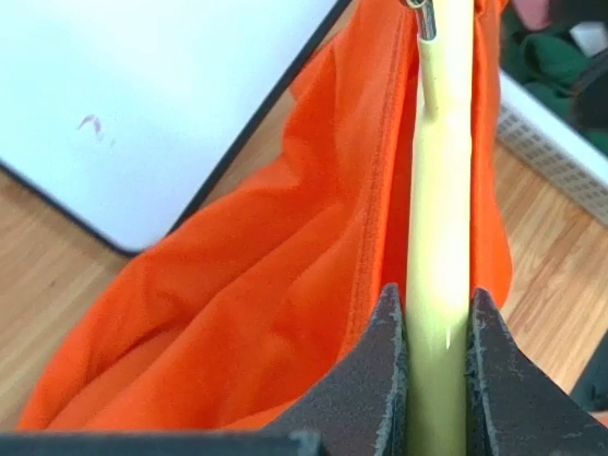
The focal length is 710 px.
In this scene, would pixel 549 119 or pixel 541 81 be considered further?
pixel 541 81

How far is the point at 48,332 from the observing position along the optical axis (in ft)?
1.452

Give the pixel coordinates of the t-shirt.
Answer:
[263,262]

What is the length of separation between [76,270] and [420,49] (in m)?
0.351

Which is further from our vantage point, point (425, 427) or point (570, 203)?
point (570, 203)

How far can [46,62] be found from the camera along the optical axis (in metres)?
0.422

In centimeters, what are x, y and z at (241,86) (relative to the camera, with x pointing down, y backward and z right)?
(-7.8, -40.4, -3.2)

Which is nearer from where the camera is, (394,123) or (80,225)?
(394,123)

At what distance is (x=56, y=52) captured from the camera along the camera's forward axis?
0.420 metres

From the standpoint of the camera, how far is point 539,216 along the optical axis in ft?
1.722

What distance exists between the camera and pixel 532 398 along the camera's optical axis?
87 millimetres

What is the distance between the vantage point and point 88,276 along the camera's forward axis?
1.495 feet

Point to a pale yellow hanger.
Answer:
(443, 146)

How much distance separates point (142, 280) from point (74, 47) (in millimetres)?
146

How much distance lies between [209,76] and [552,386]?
0.342 m

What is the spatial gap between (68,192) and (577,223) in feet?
1.175

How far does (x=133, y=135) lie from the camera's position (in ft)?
1.382

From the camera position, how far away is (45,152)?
433 millimetres

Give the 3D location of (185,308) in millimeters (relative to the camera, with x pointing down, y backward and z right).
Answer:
(37, -349, -53)
